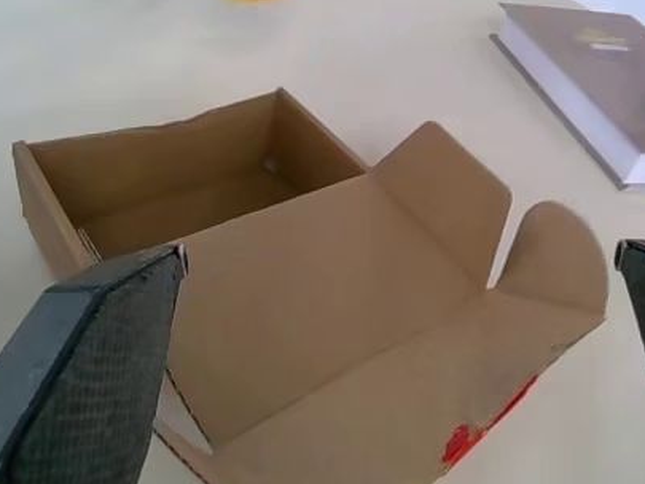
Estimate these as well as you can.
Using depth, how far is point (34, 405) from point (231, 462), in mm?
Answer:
165
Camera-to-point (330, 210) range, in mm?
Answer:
298
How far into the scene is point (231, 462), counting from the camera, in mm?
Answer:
215
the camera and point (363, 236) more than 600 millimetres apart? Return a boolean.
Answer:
False
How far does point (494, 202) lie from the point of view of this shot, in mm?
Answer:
279
